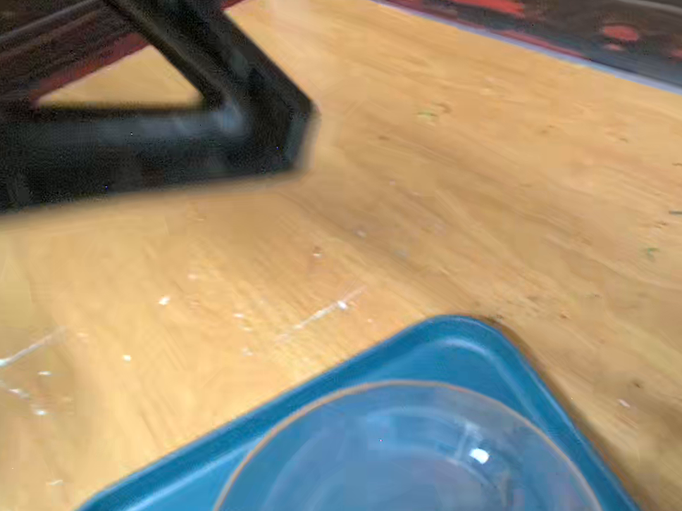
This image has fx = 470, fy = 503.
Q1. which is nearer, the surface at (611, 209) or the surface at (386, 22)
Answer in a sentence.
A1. Weighing the surface at (611, 209) against the surface at (386, 22) for camera distance, the nearer is the surface at (611, 209).

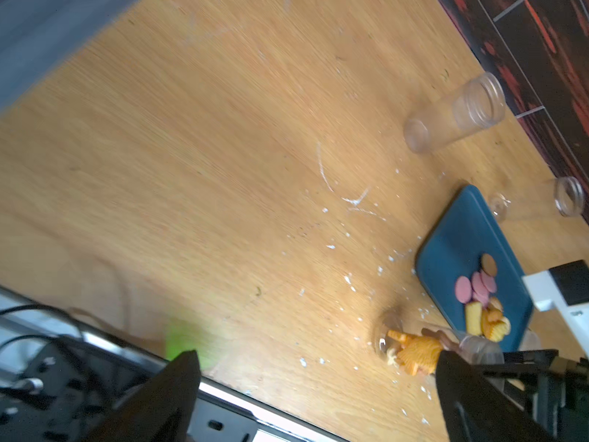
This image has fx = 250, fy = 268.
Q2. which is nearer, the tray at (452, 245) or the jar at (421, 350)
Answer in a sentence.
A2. Weighing the tray at (452, 245) against the jar at (421, 350) for camera distance, the nearer is the jar.

